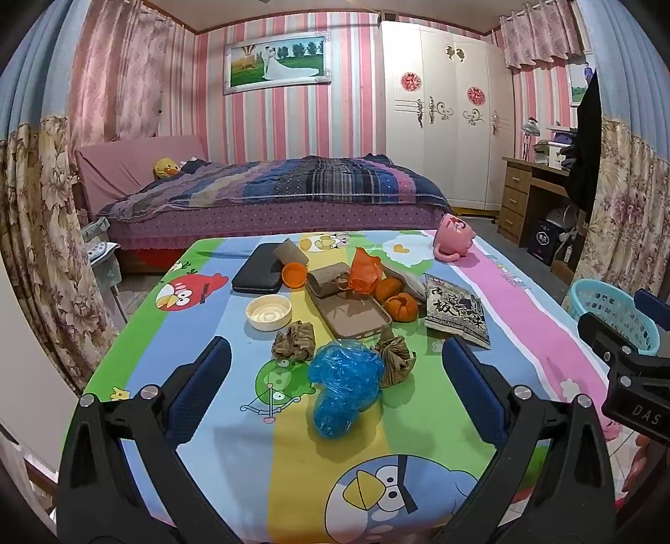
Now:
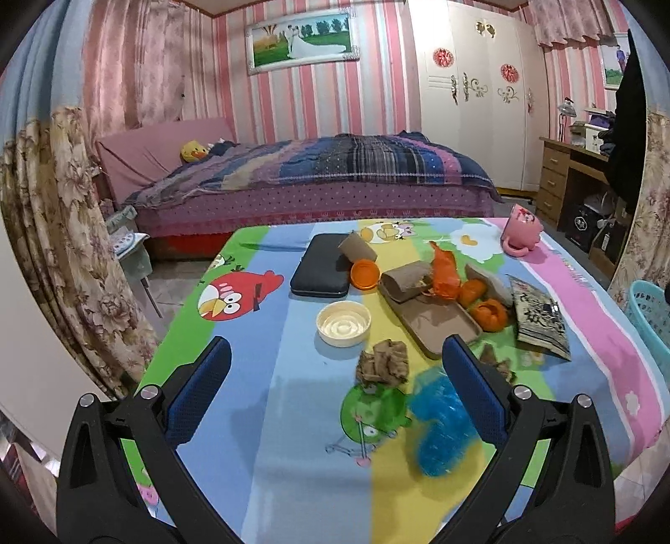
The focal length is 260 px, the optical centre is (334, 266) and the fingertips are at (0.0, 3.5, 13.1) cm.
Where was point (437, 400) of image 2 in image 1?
[328, 368]
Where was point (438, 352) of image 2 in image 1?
[346, 336]
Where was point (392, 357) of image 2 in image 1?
[296, 332]
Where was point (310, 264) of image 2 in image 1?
[251, 267]
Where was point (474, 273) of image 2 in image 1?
[391, 272]
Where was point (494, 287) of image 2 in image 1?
[408, 283]
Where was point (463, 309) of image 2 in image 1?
[378, 303]
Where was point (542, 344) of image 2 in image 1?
[451, 331]
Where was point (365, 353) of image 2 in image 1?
[282, 334]
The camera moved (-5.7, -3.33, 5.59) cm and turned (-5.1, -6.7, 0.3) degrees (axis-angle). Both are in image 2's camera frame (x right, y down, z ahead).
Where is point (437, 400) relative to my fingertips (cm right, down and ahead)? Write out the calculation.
Match in image 1: (328, 368)
Lens distortion: too large to triangulate
Depth ≈ 15.2 cm
Right of the camera ≈ 7.1 cm
Down from the camera ≈ 9.3 cm
Offset = (right, down, depth) - fingertips = (7.1, 9.3, 15.2) - (0.0, 3.5, 13.1) = (7.1, 5.8, 2.1) cm
Between the fingers? no
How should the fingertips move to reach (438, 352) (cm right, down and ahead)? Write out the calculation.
Match in image 1: (346, 336)
Lens distortion: too large to triangulate
Depth ≈ 23.6 cm
Right of the camera ≈ 10.4 cm
Down from the camera ≈ 8.7 cm
Offset = (right, down, depth) - fingertips = (10.4, 8.7, 23.6) - (0.0, 3.5, 13.1) = (10.4, 5.2, 10.5) cm
Between the fingers? no
